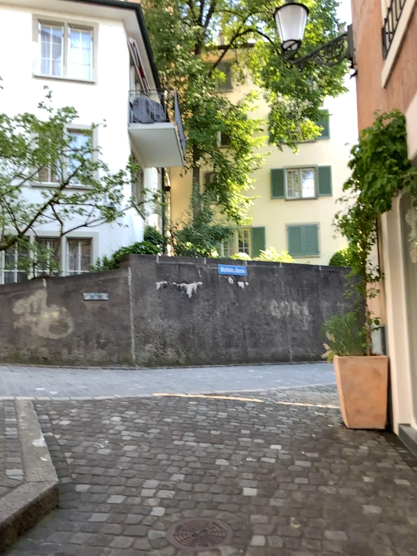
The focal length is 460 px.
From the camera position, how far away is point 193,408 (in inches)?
170

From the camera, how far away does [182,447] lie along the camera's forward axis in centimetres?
323

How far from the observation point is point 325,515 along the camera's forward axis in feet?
7.40

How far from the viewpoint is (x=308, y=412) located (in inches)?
173

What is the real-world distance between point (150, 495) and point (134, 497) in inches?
3.2

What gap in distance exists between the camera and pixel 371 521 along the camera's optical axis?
2191 millimetres

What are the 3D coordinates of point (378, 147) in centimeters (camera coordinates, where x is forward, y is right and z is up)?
(325, 118, 90)

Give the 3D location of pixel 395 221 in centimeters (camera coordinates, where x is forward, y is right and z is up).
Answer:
(375, 151, 45)

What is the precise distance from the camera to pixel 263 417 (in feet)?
13.5

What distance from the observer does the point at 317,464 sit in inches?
116

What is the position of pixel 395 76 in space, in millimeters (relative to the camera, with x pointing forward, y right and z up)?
(3254, 1309, 1411)

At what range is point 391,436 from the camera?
3734 mm

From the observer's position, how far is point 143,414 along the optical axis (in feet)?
13.2

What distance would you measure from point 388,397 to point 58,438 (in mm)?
2740

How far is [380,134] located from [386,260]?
115cm

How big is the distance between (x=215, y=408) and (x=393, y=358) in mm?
1661

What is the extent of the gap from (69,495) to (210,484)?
78 centimetres
